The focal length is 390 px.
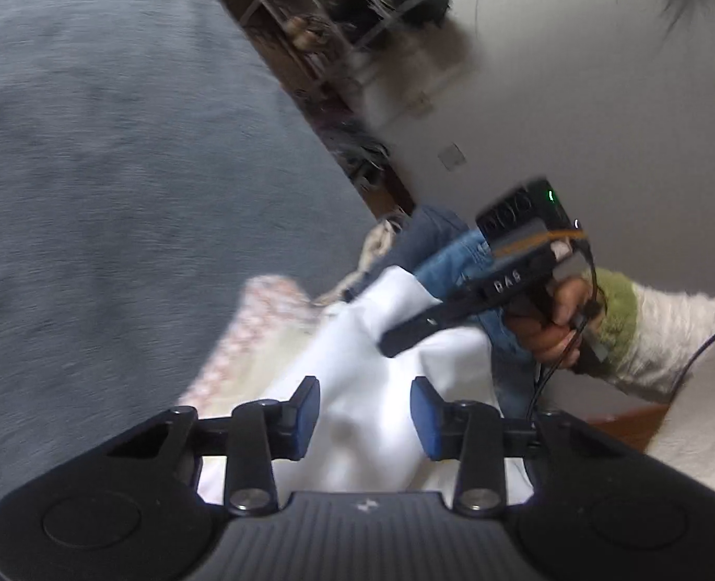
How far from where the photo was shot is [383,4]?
98.7cm

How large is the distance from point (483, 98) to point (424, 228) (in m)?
0.96

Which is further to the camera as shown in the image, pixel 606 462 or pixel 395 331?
pixel 395 331

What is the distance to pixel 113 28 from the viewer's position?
1.032 ft

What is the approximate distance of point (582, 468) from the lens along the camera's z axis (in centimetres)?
6.2

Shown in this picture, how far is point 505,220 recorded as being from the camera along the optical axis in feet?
0.98

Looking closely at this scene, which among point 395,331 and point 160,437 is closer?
point 160,437

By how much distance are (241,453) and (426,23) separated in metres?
1.45

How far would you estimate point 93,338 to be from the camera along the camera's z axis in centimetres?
24.2

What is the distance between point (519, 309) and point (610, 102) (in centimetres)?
113.2

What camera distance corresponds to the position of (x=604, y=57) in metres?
0.88

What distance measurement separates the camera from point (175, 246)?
31.4cm

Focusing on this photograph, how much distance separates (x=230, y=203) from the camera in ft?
1.21

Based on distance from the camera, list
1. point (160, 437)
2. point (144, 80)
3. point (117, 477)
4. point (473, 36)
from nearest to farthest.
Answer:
point (117, 477) → point (160, 437) → point (144, 80) → point (473, 36)

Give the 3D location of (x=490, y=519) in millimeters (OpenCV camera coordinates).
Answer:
(23, 40, 56)

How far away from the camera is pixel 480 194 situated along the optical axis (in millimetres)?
1347

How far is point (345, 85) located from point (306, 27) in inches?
11.93

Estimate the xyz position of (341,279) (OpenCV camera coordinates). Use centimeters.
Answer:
(-1.9, -1.4, 47.9)

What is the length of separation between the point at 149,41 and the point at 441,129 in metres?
1.14

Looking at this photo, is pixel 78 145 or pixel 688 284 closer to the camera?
pixel 78 145

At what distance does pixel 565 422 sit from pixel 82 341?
0.978ft

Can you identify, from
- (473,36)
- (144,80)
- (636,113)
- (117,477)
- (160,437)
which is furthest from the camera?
(473,36)

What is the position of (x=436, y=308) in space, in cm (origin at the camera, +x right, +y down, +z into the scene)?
(5.0, 1.1, 24.1)
